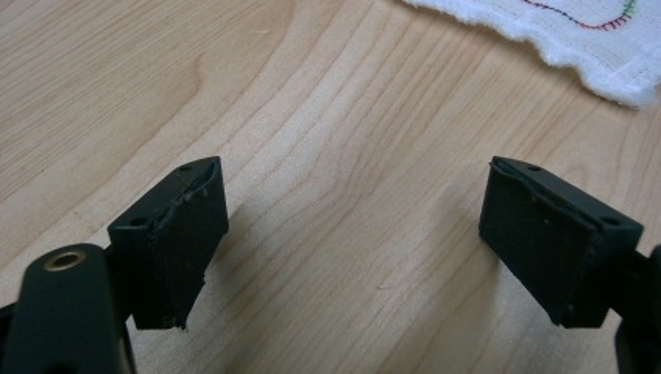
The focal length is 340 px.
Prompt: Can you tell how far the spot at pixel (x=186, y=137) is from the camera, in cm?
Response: Roughly 11.5 centimeters from the viewpoint.

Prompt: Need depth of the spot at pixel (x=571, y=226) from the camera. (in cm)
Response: It's 6.3 centimeters away.

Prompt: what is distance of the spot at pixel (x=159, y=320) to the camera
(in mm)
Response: About 65 millimeters from the camera.

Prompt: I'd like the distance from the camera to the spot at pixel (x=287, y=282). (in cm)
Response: Around 9.6 centimeters.

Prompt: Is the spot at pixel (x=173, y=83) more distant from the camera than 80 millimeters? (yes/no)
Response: Yes.

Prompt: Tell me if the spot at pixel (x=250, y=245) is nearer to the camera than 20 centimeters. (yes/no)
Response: Yes.

